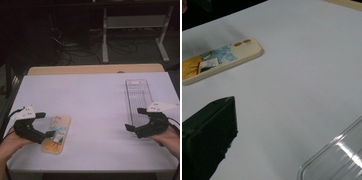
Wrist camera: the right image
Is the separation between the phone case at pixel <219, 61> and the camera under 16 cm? No
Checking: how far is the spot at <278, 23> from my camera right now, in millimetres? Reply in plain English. The camera is separated from the spot at <278, 23> by 439 mm.
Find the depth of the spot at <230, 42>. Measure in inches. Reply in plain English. The distance from the camera to the spot at <230, 42> is 16.8 in.
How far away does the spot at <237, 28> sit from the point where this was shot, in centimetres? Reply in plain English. The spot at <237, 28> sits 47.4 cm from the camera.
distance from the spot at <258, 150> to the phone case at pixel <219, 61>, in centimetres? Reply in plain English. Taking depth into account, the spot at <258, 150> and the phone case at pixel <219, 61> are 21.9 cm apart.
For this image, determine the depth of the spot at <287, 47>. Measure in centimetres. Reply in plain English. The distance from the camera to the spot at <287, 47> is 34.6 cm.
